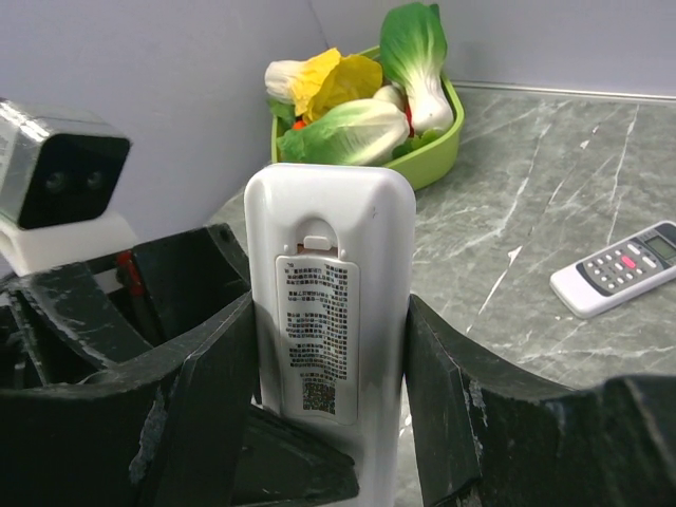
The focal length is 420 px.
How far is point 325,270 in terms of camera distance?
0.11 metres

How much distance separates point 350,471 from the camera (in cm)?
13.3

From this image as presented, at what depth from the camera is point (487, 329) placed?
16.59 inches

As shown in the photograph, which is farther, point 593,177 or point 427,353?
point 593,177

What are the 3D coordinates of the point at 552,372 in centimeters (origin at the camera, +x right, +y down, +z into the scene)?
(18.7, 11.0, 37.3)

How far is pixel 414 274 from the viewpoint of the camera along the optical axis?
499mm

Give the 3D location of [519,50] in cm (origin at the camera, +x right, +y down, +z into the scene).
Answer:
(26.5, -30.8, 63.0)

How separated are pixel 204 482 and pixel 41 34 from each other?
66.7cm

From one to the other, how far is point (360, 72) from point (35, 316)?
1.920ft

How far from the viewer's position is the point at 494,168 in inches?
22.18

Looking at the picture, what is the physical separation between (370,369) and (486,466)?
6.3 centimetres

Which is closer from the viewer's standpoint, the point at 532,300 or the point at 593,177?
the point at 532,300

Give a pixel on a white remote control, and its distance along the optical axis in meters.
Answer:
(327, 243), 0.111 meters

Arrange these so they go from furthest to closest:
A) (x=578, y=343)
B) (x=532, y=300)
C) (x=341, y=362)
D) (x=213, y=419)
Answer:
(x=532, y=300) > (x=578, y=343) > (x=341, y=362) > (x=213, y=419)

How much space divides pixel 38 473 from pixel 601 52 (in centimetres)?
70.7

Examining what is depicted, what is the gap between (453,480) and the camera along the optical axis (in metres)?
0.08

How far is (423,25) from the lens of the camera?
58.4 centimetres

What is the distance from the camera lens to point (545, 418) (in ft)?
0.15
